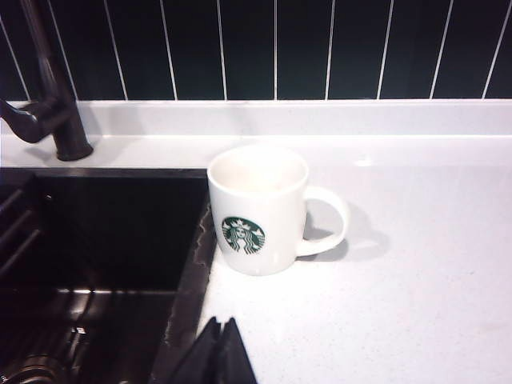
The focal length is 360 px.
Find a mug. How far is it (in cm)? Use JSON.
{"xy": [267, 198], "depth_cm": 27.7}
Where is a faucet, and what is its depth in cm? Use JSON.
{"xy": [52, 115], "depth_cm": 46.6}
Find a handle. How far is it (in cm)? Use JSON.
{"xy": [308, 247], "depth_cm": 32.9}
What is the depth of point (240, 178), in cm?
34.7
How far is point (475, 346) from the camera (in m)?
0.266
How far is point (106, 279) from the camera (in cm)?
56.1
